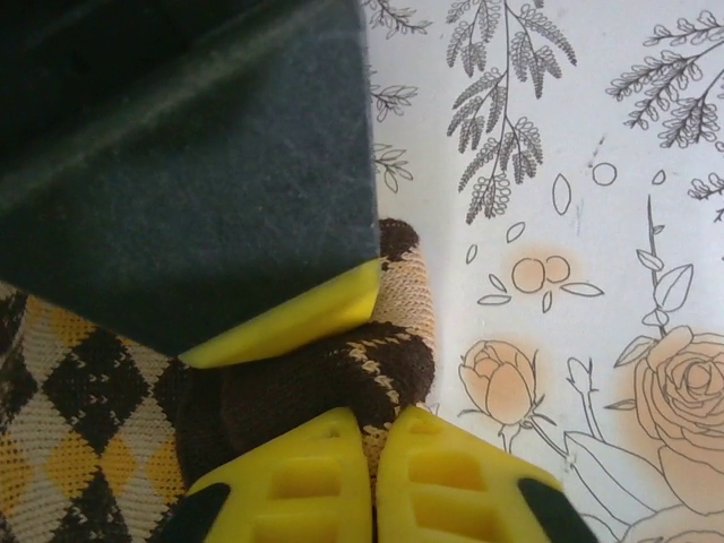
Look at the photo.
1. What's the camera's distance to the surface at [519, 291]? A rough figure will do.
11 centimetres.
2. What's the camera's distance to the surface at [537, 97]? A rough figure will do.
12 centimetres.
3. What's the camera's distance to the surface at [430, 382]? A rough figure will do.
10 centimetres.
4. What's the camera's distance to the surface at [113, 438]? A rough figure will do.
11 centimetres.
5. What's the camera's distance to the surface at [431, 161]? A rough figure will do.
13 centimetres.
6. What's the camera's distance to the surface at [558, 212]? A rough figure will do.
11 centimetres.
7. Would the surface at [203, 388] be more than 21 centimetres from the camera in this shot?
Nope.
